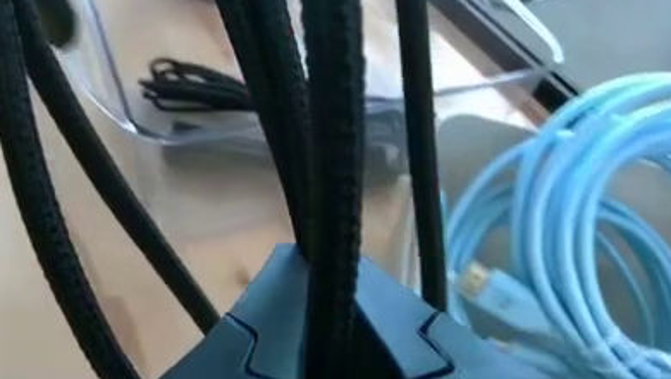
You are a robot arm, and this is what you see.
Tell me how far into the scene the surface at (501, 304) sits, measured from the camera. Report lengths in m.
Its depth is about 0.259 metres.
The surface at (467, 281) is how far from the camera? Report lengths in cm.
About 26.6 centimetres.
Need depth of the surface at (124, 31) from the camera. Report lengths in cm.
Around 39.3 centimetres.
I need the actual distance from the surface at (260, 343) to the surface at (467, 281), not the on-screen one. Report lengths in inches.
The distance is about 8.3 inches.
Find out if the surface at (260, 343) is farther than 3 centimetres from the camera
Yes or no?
Yes.
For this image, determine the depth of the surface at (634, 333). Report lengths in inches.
Depth: 11.8 inches.
